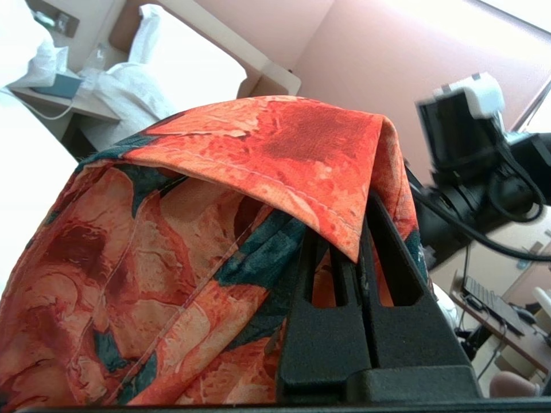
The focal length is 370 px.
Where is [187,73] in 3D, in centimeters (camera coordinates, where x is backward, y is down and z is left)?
(-183.9, -64.1, 41.9)

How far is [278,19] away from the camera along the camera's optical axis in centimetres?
214.5

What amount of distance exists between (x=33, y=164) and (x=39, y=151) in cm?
7.9

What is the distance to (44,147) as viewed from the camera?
0.94 metres

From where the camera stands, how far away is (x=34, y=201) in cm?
73.5

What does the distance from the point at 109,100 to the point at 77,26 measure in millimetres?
330

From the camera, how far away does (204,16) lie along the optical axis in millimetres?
1891

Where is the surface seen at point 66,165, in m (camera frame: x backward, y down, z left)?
(-0.935, -0.098, 0.495)

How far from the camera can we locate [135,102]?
1607 mm

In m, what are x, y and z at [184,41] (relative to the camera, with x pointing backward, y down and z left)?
(-1.769, -0.764, 0.416)

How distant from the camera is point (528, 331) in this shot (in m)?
1.03

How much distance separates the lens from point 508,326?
964 mm

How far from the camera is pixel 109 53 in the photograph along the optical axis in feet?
5.80

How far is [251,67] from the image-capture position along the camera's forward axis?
87.83 inches
